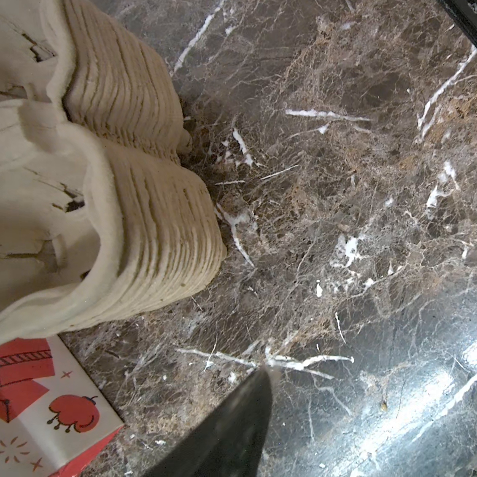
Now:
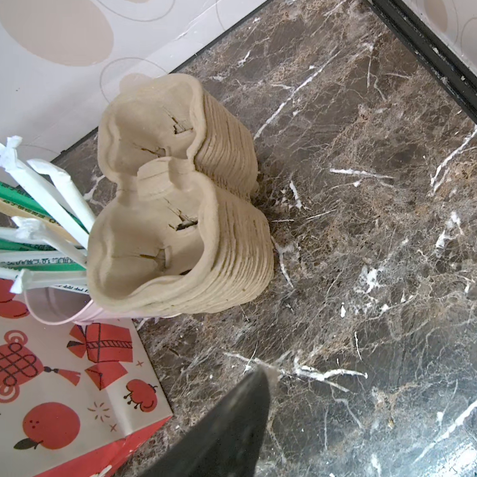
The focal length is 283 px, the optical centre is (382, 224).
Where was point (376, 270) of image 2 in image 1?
[356, 239]
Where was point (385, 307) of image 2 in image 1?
[369, 282]
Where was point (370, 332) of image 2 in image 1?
[354, 311]
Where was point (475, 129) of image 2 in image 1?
[471, 51]
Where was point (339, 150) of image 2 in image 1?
[296, 84]
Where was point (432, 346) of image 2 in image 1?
[426, 321]
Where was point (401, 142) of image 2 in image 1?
[378, 70]
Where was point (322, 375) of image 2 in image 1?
[300, 364]
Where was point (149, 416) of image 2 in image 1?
[91, 435]
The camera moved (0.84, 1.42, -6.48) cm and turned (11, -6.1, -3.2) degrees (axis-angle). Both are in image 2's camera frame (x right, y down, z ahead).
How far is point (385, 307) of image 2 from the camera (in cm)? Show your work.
Match in image 1: (369, 282)
Lens distortion: small, but non-square pixels can throw off triangulation
Depth ≈ 31.7 cm
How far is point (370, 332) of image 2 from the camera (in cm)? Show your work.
Match in image 1: (354, 311)
Lens distortion: small, but non-square pixels can throw off triangulation
Depth ≈ 31.4 cm
